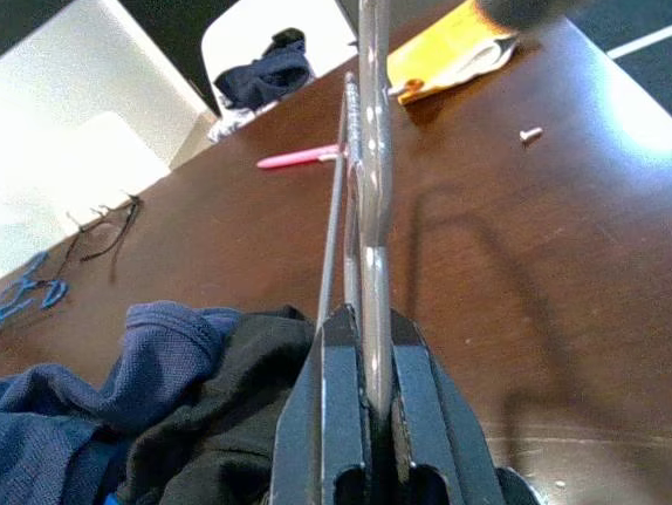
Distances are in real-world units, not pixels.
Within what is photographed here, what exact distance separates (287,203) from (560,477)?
1.058 feet

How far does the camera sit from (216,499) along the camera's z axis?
0.496 ft

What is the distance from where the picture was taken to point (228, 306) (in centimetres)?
37.6

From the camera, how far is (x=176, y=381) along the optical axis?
0.661ft

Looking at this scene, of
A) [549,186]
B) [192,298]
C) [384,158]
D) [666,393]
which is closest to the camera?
[384,158]

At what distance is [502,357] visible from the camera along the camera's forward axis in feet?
0.715

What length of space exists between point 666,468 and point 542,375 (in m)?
0.053

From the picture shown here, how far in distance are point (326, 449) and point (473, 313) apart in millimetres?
192

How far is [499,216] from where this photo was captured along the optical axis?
0.278 metres

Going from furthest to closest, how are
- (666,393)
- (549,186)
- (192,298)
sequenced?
(192,298), (549,186), (666,393)

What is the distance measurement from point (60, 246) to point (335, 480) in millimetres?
915

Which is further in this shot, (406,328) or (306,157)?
(306,157)

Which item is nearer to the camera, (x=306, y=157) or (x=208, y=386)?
(x=208, y=386)

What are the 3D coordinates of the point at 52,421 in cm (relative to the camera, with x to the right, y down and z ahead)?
(-11.7, 7.0, 18.4)

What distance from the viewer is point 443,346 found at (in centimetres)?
23.9

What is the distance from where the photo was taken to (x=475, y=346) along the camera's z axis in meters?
0.230

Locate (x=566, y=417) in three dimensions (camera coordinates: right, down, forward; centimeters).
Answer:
(9.3, 6.7, 18.6)

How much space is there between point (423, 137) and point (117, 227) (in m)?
0.537

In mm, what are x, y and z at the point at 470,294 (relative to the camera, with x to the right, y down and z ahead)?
(73, 23, 252)

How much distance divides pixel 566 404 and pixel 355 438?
0.515 ft

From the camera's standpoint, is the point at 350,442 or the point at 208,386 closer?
the point at 350,442

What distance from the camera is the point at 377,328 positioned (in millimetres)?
80

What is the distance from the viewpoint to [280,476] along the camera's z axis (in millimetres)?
63
